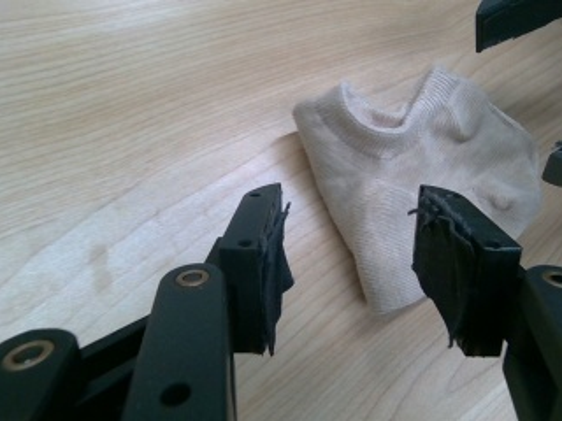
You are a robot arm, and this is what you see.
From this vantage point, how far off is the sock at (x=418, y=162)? roughly 15.2 cm
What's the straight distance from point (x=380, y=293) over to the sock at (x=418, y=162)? roughly 5.6 cm
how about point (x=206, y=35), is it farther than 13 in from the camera no
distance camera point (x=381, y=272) roughly 14.0 cm
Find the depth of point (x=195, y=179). roughly 15.2 cm
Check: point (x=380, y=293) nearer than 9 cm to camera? no
